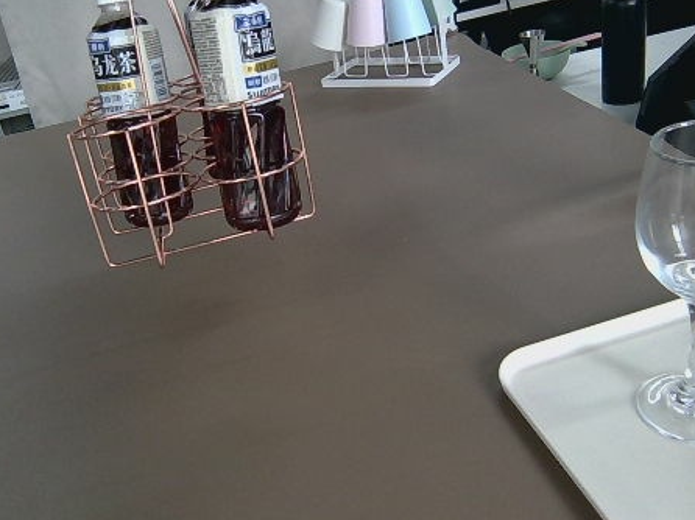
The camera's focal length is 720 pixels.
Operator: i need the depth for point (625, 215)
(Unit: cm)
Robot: Somewhere near 75.0 cm.
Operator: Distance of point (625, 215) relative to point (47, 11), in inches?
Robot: Somewhere around 67.1 in.
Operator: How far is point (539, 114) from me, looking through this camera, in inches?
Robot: Its depth is about 40.8 in.
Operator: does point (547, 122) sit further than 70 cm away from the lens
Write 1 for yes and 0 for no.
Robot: 1
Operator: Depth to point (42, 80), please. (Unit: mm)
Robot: Close to 1964 mm.
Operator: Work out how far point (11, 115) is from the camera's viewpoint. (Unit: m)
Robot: It's 2.030 m away.
